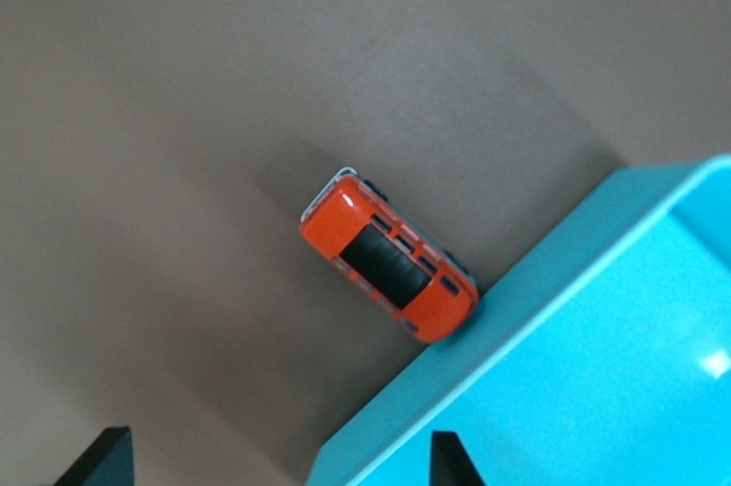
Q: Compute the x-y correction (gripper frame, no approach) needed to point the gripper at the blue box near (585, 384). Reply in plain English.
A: Move 0.198 m to the right and 0.049 m down.
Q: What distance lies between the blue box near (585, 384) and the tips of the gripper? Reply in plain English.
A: 0.273 m away.
